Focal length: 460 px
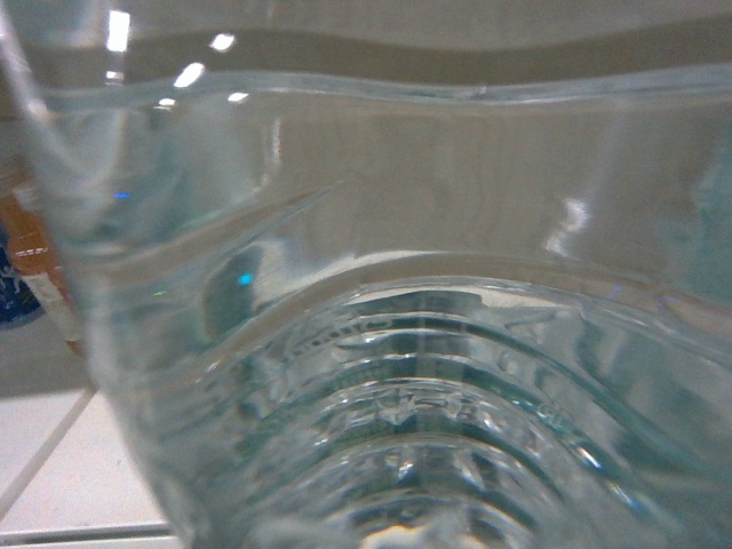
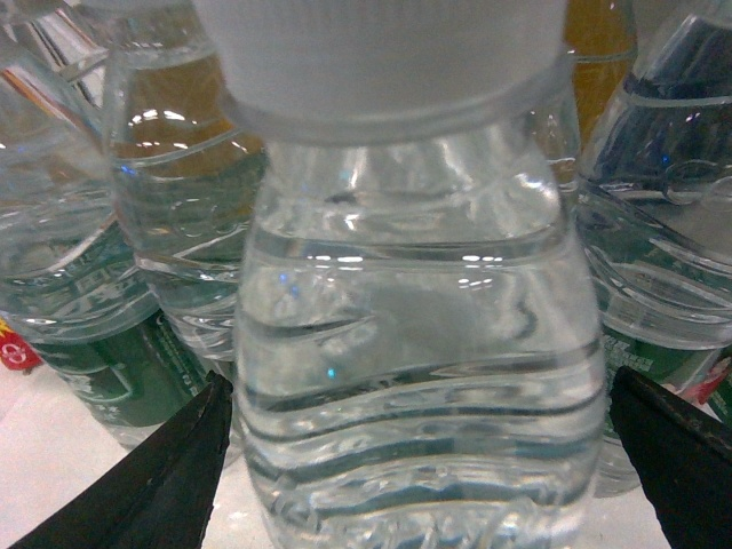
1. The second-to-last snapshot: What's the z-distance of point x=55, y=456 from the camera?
37.9 cm.
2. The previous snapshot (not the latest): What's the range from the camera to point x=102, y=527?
Looks like 31.5 cm.
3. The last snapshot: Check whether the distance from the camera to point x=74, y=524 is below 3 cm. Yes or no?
no
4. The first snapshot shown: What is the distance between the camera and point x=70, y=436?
It's roughly 39.5 cm from the lens.
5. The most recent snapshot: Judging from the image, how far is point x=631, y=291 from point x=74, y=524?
Looks like 13.3 cm.
